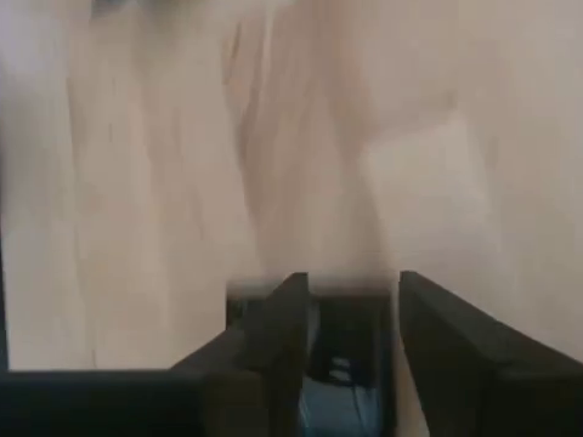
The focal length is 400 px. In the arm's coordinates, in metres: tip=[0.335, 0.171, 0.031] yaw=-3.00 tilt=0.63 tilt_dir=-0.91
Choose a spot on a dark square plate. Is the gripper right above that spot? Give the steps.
Dark square plate: pixel (350, 346)
Going straight down, the gripper lands at: (385, 290)
Offset right in the picture: about -0.013 m
Offset up in the picture: about -0.020 m
Picture right, in the arm's axes = (cos(yaw), sin(yaw)) = (cos(-3.00), sin(-3.00)) = (-0.990, -0.141)
Picture up, in the arm's axes = (-sin(yaw), cos(yaw)) = (0.141, -0.990)
Move = offset right * picture right + offset up * picture up = -0.013 * (-0.990, -0.141) + (-0.020) * (0.141, -0.990) = (0.010, 0.022) m
Goal = tip + move = (0.335, 0.171) + (0.010, 0.022) = (0.345, 0.193) m
Distance to move = sqrt(0.010^2 + 0.022^2) = 0.024 m
Lined up (within 0.02 m)? 0.024 >= 0.02, so no
